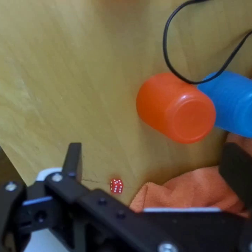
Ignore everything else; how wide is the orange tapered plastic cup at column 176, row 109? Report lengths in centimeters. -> 6.2
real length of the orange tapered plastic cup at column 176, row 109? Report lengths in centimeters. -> 10.2
